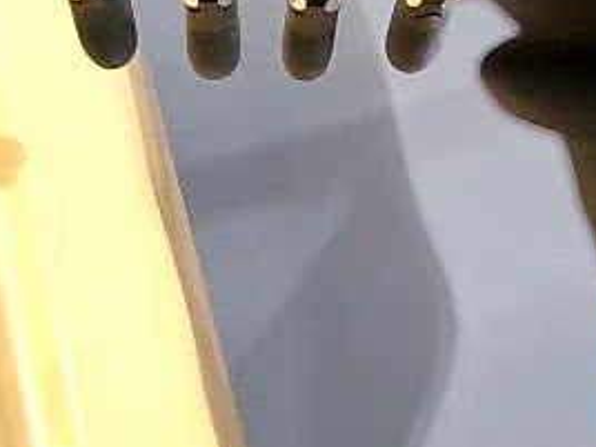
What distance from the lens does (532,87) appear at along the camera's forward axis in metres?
0.059

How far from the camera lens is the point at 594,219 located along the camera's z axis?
0.196ft

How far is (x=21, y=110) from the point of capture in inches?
6.67

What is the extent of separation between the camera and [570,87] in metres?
0.055

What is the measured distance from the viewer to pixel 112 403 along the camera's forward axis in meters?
0.191

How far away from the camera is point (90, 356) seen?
179mm

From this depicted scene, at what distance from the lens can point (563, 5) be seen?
5.5 centimetres

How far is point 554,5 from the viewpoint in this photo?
0.056 m
